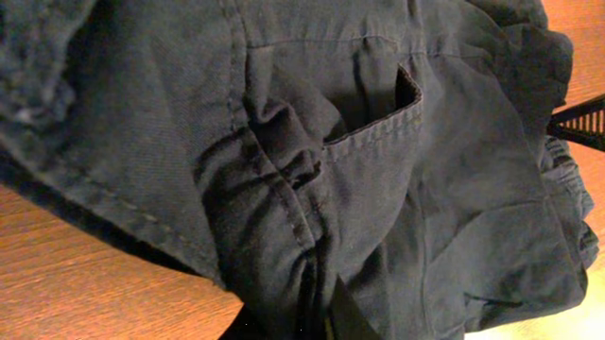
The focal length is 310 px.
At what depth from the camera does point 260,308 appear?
65 millimetres

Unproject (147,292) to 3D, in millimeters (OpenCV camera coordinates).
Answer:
(-93, 73, 182)

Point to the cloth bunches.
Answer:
(302, 282)

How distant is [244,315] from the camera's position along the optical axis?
6.3cm

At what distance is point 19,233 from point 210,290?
0.11m

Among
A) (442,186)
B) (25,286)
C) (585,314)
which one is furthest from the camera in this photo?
(585,314)

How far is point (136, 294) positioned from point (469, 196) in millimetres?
244

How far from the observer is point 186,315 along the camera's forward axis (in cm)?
19.0

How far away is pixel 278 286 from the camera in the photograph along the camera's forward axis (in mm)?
77

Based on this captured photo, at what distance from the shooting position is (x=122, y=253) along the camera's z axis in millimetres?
178

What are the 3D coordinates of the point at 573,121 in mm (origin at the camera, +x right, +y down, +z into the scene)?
(270, -49, 304)

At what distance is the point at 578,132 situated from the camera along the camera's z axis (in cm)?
30.0

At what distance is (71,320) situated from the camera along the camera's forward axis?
167 millimetres

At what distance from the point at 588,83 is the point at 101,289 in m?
0.53

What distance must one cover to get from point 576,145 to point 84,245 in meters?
0.48

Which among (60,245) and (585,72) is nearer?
(60,245)

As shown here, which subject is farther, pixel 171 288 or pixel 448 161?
pixel 448 161

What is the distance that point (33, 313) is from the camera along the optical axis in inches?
6.36
